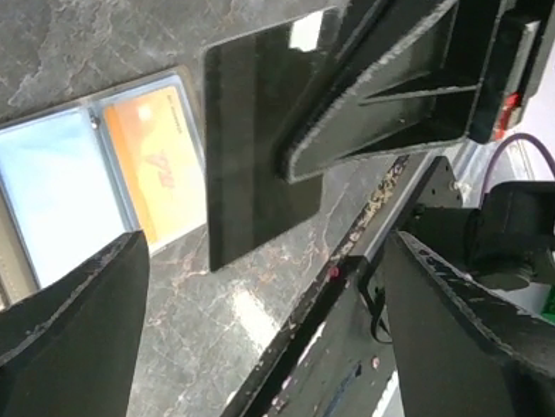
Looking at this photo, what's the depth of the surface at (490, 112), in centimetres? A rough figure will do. 23 cm.
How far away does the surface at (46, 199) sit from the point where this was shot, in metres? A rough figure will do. 0.33 m.
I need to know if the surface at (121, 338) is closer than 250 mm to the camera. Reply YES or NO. YES.
